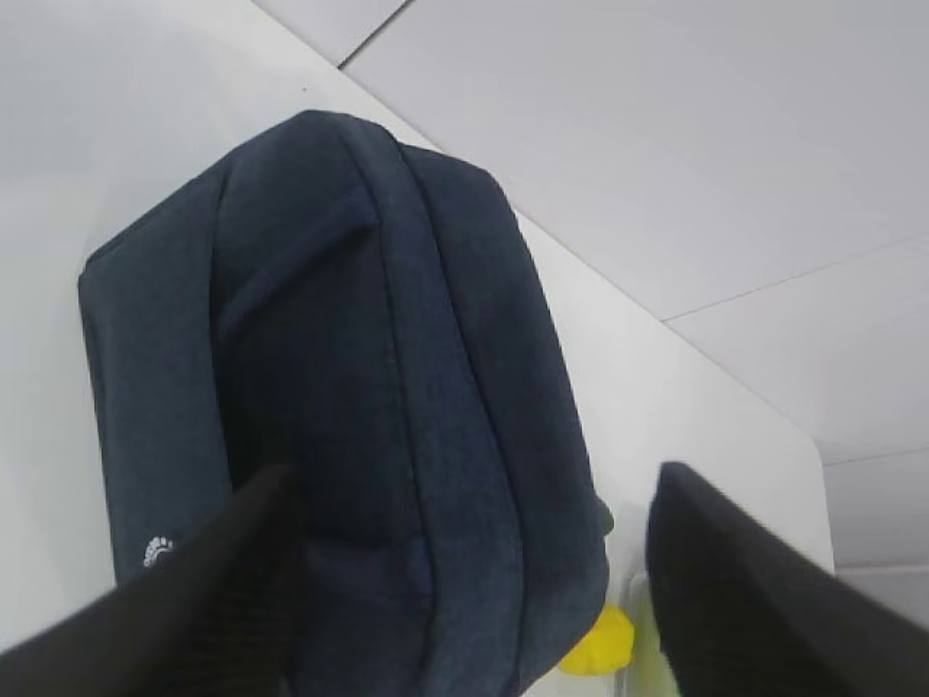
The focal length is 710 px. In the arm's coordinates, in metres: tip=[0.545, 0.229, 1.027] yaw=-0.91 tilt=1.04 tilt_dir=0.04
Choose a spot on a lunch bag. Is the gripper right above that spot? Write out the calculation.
Lunch bag: pixel (379, 394)
Spot straight below the gripper: (14, 580)
Gap right in the picture ≈ 0.039 m
Gap up in the picture ≈ 0.047 m
Picture right, in the arm's axes = (cos(yaw), sin(yaw)) = (cos(-0.91), sin(-0.91)) = (0.614, -0.790)
Picture up, in the arm's axes = (-sin(yaw), cos(yaw)) = (0.790, 0.614)
Move = gap right × picture right + gap up × picture up = 0.039 × (0.614, -0.790) + 0.047 × (0.790, 0.614) = (0.061, -0.002) m
New position = tip + move = (0.545, 0.229) + (0.061, -0.002) = (0.606, 0.227) m
Length of the move = √(0.061² + (-0.002)²) = 0.061 m
Lined up (within 0.02 m)? 0.061 ≥ 0.02, so no
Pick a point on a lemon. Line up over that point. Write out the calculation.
Lemon: pixel (603, 642)
Spot straight below the gripper: (14, 580)
Gap right in the picture ≈ 0.346 m
Gap up in the picture ≈ -0.022 m
Picture right, in the arm's axes = (cos(yaw), sin(yaw)) = (cos(-0.91), sin(-0.91)) = (0.614, -0.790)
Picture up, in the arm's axes = (-sin(yaw), cos(yaw)) = (0.790, 0.614)
Move = gap right × picture right + gap up × picture up = 0.346 × (0.614, -0.790) + (-0.022) × (0.790, 0.614) = (0.195, -0.287) m
New position = tip + move = (0.545, 0.229) + (0.195, -0.287) = (0.740, -0.058) m
Length of the move = √(0.195² + (-0.287)²) = 0.347 m
Lined up before moving (within 0.02 m)? 0.347 ≥ 0.02, so no
